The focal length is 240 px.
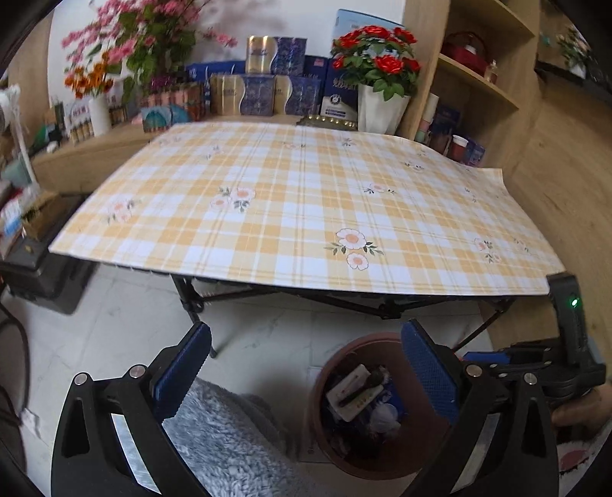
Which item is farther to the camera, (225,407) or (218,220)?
(218,220)

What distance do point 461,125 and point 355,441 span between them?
4.263 ft

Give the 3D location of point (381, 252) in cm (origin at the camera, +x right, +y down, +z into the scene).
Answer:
(9.8, -0.1, 29.0)

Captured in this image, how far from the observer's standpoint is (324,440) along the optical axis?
247 millimetres

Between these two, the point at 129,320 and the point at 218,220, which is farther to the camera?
the point at 129,320

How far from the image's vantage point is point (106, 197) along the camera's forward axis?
0.302 metres

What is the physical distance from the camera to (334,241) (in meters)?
0.292

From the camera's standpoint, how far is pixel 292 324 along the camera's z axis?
2.399ft

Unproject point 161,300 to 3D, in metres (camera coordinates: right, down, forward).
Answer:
(-0.500, 0.162, 0.703)

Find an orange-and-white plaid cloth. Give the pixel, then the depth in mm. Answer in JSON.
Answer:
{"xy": [401, 229], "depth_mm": 329}

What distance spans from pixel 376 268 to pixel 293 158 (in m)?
0.295

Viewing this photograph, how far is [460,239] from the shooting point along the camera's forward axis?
0.342 metres

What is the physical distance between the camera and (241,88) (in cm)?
67.4

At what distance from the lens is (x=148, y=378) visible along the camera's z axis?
6.2 cm

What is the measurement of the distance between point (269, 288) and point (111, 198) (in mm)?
333

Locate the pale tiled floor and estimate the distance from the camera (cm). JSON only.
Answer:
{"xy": [126, 325], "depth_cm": 60.7}

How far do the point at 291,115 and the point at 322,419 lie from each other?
3.153 ft

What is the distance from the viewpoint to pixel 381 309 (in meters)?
0.449

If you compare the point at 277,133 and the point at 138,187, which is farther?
the point at 277,133
